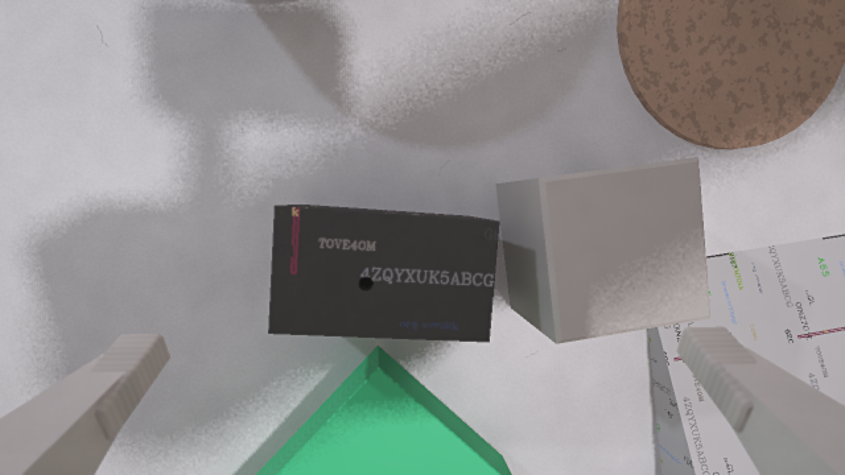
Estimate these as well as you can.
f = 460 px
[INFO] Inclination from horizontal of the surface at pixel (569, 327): 0 degrees
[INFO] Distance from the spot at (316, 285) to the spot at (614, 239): 9 cm
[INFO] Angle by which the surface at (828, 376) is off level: 16 degrees
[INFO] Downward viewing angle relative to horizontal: 82 degrees
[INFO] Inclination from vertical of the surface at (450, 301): 90 degrees
